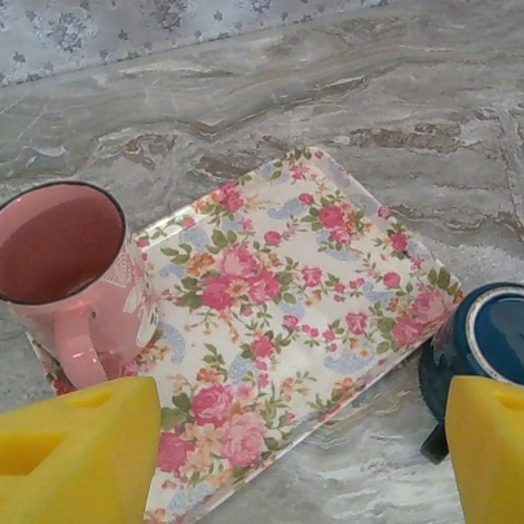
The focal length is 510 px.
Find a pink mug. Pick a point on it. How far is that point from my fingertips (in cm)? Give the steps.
Where the fingertips would meet: at (303, 405), depth ≈ 9.3 cm
Pink mug: at (58, 255), depth ≈ 35.0 cm
Forward = object depth - fingertip depth = 35.0 - 9.3 = 25.7 cm
Right of the fingertips ≈ -16.5 cm
Down from the fingertips ≈ -0.7 cm
Straight-line distance = √(forward² + right² + down²) = √(25.7² + (-16.5)² + (-0.7)²) = 30.5 cm
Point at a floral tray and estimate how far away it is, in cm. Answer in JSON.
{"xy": [299, 291], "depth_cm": 41.2}
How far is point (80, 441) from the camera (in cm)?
6.6
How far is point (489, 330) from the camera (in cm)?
31.1
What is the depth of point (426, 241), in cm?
45.1
